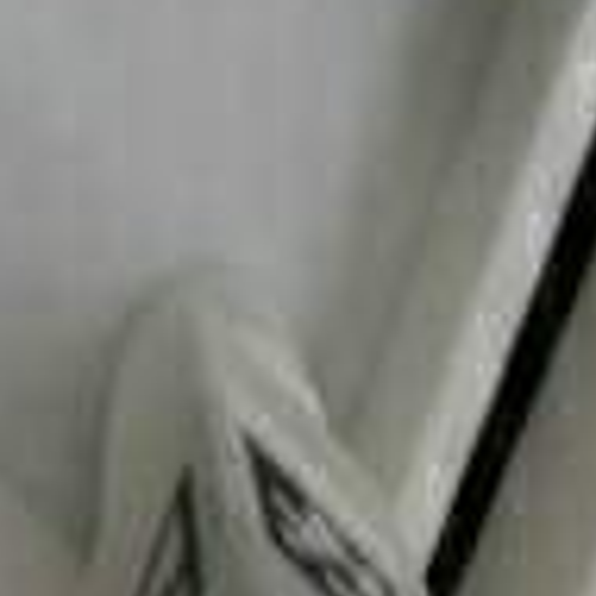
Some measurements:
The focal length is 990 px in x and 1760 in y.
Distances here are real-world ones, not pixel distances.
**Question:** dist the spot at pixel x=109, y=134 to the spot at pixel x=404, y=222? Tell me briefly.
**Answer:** Looks like 45 millimetres.

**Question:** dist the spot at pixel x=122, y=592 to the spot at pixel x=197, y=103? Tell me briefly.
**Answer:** Looks like 55 millimetres.

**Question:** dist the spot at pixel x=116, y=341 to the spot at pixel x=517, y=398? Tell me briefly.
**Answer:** Looks like 64 millimetres.

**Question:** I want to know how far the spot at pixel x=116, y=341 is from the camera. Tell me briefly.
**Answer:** Estimated at 148 millimetres.

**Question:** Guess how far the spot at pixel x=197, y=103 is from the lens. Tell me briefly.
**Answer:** Approximately 146 millimetres.

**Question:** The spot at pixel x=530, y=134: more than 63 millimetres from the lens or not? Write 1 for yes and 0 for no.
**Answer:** 1

